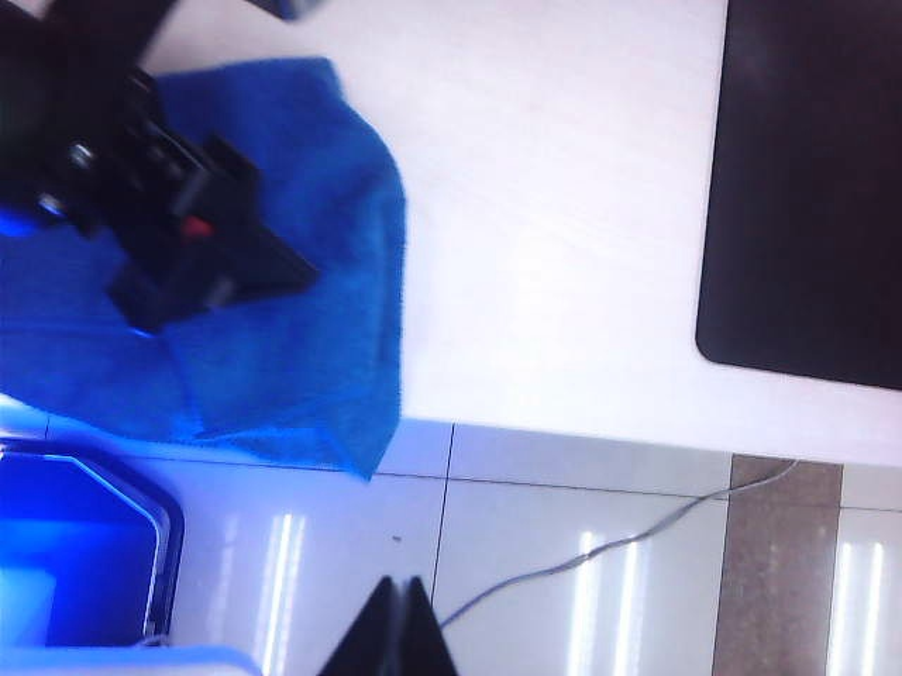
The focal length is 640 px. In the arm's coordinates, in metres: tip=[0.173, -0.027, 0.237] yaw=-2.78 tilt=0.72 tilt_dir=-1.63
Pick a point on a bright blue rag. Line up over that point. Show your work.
Bright blue rag: at (279, 379)
Spot straight below the gripper: (290, 453)
Offset right in the image ≈ -0.008 m
Offset up in the image ≈ 0.034 m
Image right, in the arm's axes = (cos(yaw), sin(yaw)) = (cos(-2.78), sin(-2.78)) = (-0.935, -0.354)
Image up, in the arm's axes = (-sin(yaw), cos(yaw)) = (0.354, -0.935)
Move = offset right × image right + offset up × image up = -0.008 × (-0.935, -0.354) + 0.034 × (0.354, -0.935) = (0.020, -0.029) m
Goal = tip + move = (0.173, -0.027) + (0.020, -0.029) = (0.193, -0.056) m
Distance to move = √(0.020² + (-0.029)²) = 0.035 m
Already lined up (within 0.02 m)? 0.035 ≥ 0.02, so no
